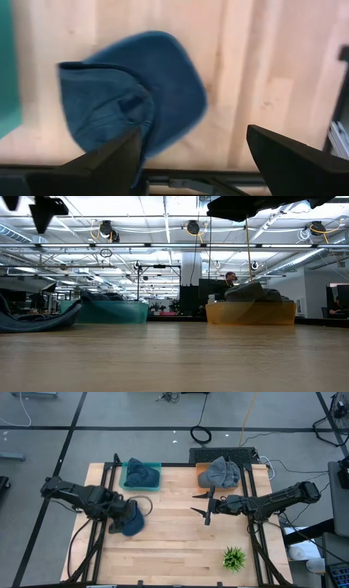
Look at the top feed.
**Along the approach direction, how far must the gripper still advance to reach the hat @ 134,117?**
~157 millimetres

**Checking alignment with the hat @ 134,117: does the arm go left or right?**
left

